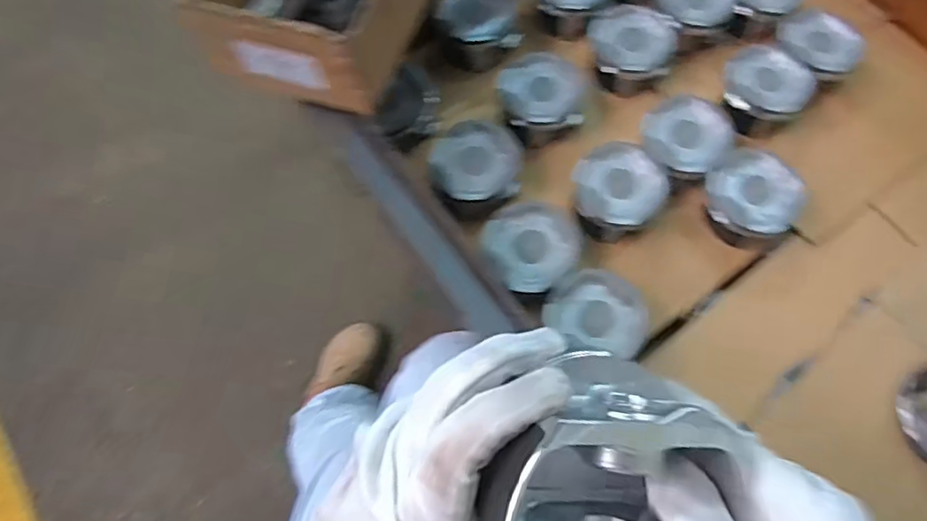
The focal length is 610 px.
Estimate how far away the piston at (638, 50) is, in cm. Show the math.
Edges: (586, 39), (678, 39)
Real size ≈ 10.8 cm
Apparent size = 678 - 586 = 92 px
Distance from the camera = focal length × real size / apparent size = 610 × 10.8 / 92 = 71.6 cm
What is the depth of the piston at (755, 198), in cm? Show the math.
Edges: (704, 198), (807, 198)
Real size ≈ 10.8 cm
Apparent size = 807 - 704 = 103 px
Distance from the camera = focal length × real size / apparent size = 610 × 10.8 / 103 = 64.0 cm
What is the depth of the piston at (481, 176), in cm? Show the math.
Edges: (473, 120), (473, 221)
Real size ≈ 10.5 cm
Apparent size = 221 - 120 = 101 px
Distance from the camera = focal length × real size / apparent size = 610 × 10.5 / 101 = 63.4 cm
